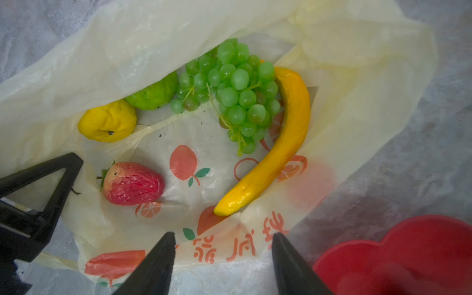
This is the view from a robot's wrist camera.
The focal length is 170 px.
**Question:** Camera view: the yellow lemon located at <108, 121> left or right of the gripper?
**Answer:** Left.

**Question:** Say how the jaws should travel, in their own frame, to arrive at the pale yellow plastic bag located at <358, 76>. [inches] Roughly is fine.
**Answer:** 4 in right, then 3 in up, then 3 in forward.

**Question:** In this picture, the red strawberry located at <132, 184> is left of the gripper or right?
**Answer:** Left.

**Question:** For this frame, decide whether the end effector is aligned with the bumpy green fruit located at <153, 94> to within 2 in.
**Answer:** No.

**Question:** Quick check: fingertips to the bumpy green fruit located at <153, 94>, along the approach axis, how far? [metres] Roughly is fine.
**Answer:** 0.14 m.

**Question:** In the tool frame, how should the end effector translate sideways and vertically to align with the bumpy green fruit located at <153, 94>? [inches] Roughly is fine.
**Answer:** 3 in left, then 2 in up.

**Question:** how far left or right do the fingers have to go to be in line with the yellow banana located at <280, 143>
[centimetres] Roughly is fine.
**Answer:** 6 cm right.

